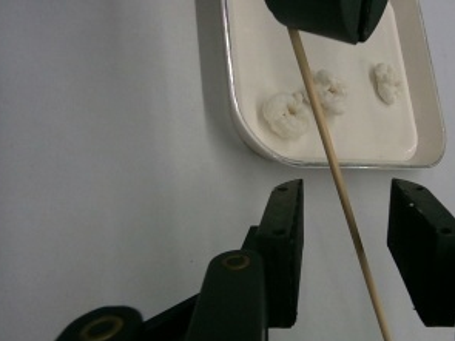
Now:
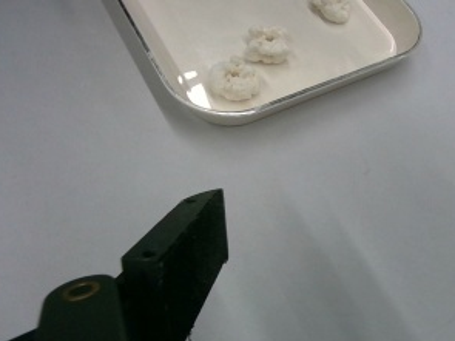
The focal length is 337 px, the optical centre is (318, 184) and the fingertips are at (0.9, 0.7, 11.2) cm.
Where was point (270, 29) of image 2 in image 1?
[337, 81]
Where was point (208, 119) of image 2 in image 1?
[248, 143]
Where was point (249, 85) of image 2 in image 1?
[299, 129]
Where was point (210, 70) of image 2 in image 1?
[272, 96]
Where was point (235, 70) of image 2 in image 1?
[294, 108]
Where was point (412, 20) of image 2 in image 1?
[441, 141]
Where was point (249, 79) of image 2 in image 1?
[301, 123]
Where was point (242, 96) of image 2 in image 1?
[289, 136]
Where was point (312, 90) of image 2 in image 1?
[350, 166]
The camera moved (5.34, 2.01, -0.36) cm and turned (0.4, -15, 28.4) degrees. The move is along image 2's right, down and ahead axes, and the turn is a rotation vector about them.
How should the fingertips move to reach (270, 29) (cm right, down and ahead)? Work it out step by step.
In image 1: (337, 81)
Lens distortion: small
With the camera's turn undone = (337, 81) rotated by (-0.4, 15, -28.4) degrees = (371, 62)
Shift in x = 371 − 270 = 101 px
Pixels from centre = 371 − 318 = 53 px
Depth = (focal length × move right − pixels from centre × move ahead) ÷ shift = (337 × 5.34 − 53 × (-0.36)) ÷ 101 = (1799.58 − (-19.08)) ÷ 101 = 1818.66 ÷ 101 = 18.0 cm
Right of the camera = (x − centre x) × depth ÷ focal length = (270 − 318) × 18.0 ÷ 337 = -2.6 cm
Down from the camera = (y − centre y) × depth ÷ focal length = (29 − 184) × 18.0 ÷ 337 = -8.3 cm
Offset = (right, down, depth) − fingertips = (-2.6, -8.3, 18.0) − (0.9, 0.7, 11.2) = (-3.5, -9.0, 6.8) cm
Between the fingers? no
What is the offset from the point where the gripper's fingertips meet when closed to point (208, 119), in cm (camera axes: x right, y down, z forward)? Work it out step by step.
In image 1: (248, 143)
Lens distortion: small
With the camera's turn undone = (248, 143) rotated by (-0.4, 15, -28.4) degrees = (324, 162)
Shift in x = 324 − 208 = 116 px
Pixels from centre = 324 − 318 = 6 px
Depth = (focal length × move right − pixels from centre × move ahead) ÷ shift = (337 × 5.34 − 6 × (-0.36)) ÷ 116 = (1799.58 − (-2.16)) ÷ 116 = 1801.74 ÷ 116 = 15.5 cm
Right of the camera = (x − centre x) × depth ÷ focal length = (208 − 318) × 15.5 ÷ 337 = -5.1 cm
Down from the camera = (y − centre y) × depth ÷ focal length = (119 − 184) × 15.5 ÷ 337 = -3.0 cm
Offset = (right, down, depth) − fingertips = (-5.1, -3.0, 15.5) − (0.9, 0.7, 11.2) = (-6.0, -3.7, 4.3) cm
Between the fingers? no
